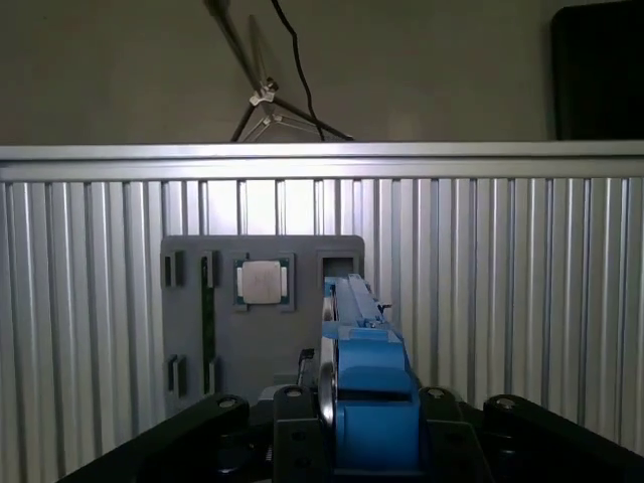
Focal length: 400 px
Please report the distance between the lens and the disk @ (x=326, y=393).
The camera is 11.4 cm from the disk @ (x=326, y=393).
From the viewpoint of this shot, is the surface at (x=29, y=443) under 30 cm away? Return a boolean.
False
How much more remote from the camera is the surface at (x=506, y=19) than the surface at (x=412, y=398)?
Close to 107.8 cm.
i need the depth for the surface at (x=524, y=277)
Looks like 41.1 cm.
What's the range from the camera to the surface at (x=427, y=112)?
Around 118.3 cm.
